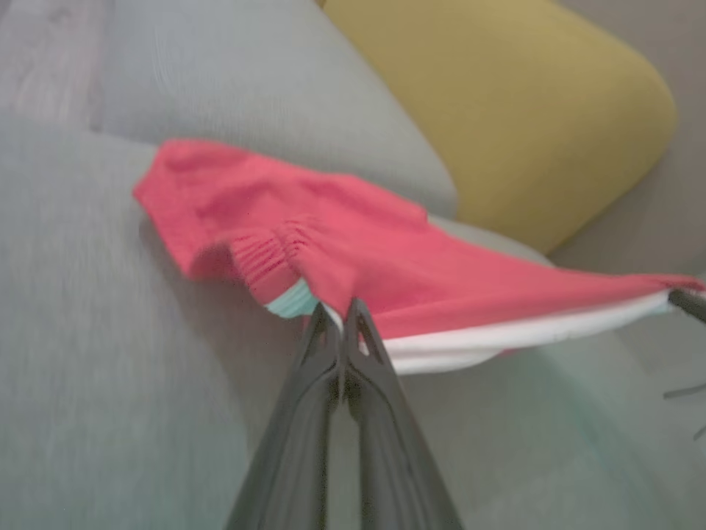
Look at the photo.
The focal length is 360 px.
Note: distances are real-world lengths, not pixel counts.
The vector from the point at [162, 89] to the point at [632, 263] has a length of 942 mm.
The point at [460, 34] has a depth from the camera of 809 mm.
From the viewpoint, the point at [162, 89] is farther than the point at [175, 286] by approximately 232 mm.
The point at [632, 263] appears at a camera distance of 797 mm.
